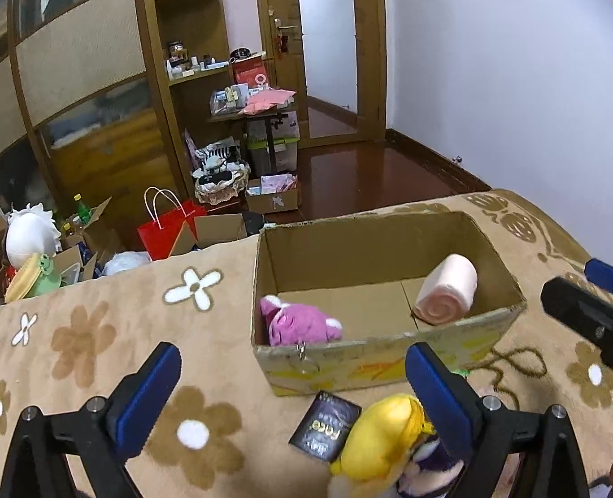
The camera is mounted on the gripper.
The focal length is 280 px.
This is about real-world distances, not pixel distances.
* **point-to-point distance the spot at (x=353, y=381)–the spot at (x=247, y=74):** 1.65 metres
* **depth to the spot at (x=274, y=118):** 1.18 metres
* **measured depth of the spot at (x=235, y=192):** 1.20 metres
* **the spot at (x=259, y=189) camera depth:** 1.25 metres
